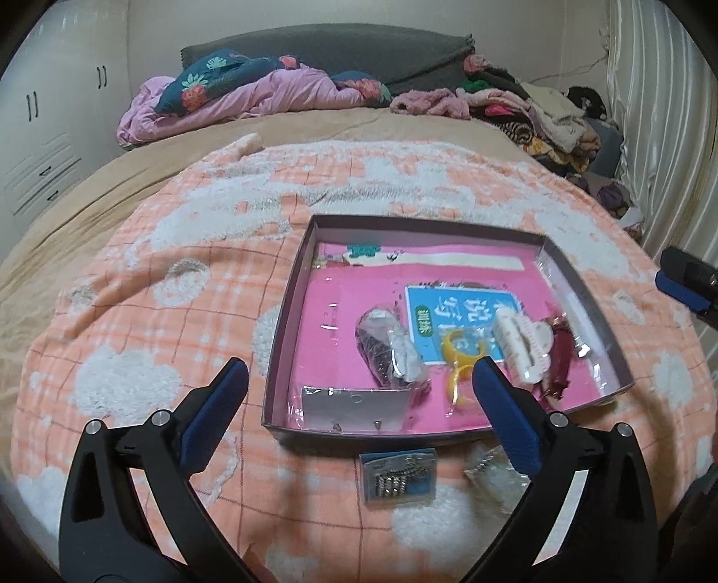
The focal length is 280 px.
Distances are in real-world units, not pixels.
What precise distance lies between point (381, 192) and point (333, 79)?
1.207 meters

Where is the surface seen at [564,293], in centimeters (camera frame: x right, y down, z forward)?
(24.5, 1.0, 26.1)

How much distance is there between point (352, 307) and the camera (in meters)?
0.246

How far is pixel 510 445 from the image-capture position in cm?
6.9

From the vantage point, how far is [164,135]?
97.2cm

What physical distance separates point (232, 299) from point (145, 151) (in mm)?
1178

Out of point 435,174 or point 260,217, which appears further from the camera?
point 435,174

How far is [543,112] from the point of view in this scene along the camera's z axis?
1146 mm

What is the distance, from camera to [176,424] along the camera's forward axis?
0.202 ft

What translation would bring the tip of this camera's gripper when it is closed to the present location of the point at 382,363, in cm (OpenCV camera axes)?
(1.6, 1.6, 4.7)

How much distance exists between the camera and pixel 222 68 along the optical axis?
3.056 ft

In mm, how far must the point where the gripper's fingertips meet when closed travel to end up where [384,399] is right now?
40

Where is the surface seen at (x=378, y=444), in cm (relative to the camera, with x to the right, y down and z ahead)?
(1.1, 9.0, 13.7)

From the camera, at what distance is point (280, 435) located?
0.463 ft

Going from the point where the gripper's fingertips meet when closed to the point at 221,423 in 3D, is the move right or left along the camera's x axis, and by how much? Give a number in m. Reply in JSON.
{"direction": "left", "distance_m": 0.048}

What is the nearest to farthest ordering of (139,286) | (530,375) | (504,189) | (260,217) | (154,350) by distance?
(530,375) < (154,350) < (139,286) < (260,217) < (504,189)

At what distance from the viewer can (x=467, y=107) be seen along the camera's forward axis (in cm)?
112.9

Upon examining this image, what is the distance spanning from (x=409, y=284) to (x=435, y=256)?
0.207 feet

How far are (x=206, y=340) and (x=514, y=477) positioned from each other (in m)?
0.258

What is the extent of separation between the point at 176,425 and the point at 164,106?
4.909 feet

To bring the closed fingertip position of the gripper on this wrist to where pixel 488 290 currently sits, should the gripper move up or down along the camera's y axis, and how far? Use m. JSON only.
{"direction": "up", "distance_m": 0.029}

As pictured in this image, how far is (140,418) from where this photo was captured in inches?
5.82

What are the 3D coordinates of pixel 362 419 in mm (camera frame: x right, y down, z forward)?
(2, 78, 149)

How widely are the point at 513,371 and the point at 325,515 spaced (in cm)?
16.9

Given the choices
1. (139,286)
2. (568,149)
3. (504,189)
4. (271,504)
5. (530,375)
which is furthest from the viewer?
(568,149)

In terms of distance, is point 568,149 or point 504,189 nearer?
point 504,189

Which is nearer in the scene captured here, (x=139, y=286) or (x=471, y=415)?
(x=471, y=415)
